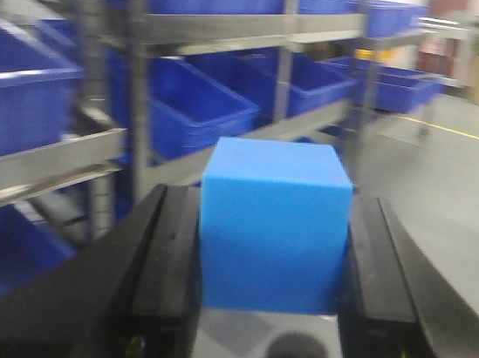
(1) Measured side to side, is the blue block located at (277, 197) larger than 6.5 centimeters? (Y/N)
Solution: N.
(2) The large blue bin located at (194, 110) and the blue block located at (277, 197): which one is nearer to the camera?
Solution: The blue block.
